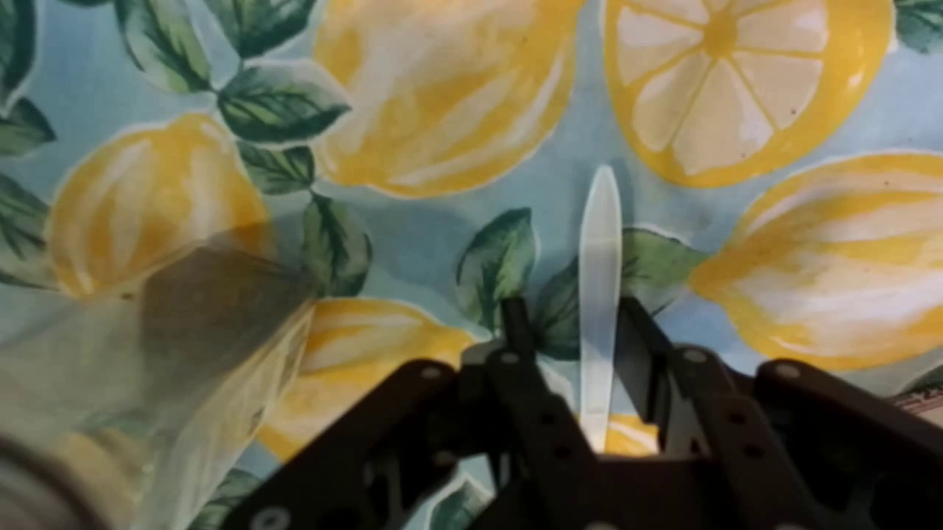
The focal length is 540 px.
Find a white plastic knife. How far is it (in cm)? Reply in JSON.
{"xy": [600, 232], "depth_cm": 15.9}
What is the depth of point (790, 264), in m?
0.159
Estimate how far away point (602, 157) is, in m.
0.153
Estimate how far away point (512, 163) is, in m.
0.155
